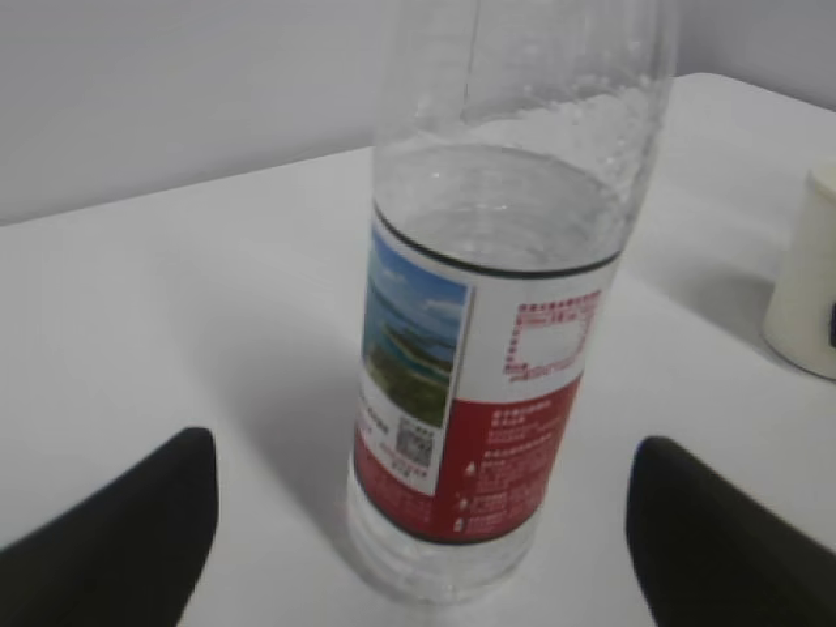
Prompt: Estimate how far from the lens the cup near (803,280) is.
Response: 355 mm

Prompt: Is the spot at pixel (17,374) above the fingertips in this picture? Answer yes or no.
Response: yes

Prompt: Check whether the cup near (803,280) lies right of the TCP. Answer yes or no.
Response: yes

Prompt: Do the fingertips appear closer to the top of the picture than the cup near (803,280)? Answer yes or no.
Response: no

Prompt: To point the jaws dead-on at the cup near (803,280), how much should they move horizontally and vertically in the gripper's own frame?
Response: right: 206 mm, then down: 44 mm

